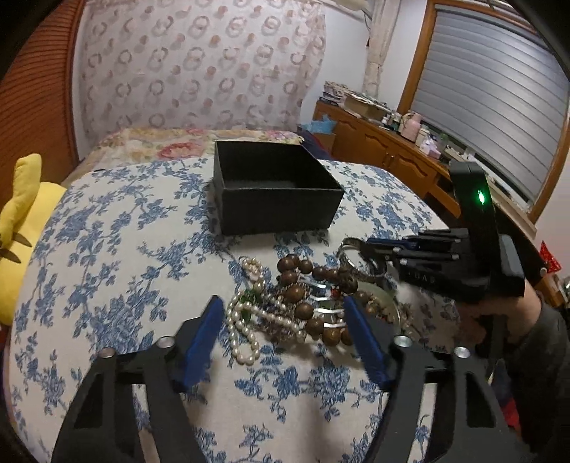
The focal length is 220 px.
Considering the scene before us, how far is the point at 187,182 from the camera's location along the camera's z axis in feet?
0.914

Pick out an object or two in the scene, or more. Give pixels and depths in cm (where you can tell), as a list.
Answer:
- yellow plush toy (21,228)
- empty black box (274,185)
- wooden cabinet (392,150): 134.7 cm
- pearl strand (244,331)

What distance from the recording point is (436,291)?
141mm

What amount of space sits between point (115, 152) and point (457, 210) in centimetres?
189.3

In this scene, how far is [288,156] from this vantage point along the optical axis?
307 millimetres

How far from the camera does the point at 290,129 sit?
2099 mm

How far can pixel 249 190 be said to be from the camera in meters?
0.188

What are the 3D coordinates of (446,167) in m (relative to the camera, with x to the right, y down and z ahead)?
(1.101, -0.514, 1.133)

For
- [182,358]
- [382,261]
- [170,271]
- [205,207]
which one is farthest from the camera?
[205,207]

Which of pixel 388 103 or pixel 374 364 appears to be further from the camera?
pixel 388 103

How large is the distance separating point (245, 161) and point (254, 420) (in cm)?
29.5

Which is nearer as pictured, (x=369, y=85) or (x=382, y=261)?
(x=382, y=261)

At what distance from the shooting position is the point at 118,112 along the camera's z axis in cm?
126.8

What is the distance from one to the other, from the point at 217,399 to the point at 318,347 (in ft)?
0.283

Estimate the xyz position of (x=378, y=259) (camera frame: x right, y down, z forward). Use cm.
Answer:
(10.3, 1.8, 22.6)

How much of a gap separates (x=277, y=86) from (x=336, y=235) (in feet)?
6.860

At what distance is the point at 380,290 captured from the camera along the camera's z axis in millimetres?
191

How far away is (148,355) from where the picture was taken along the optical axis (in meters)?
0.062
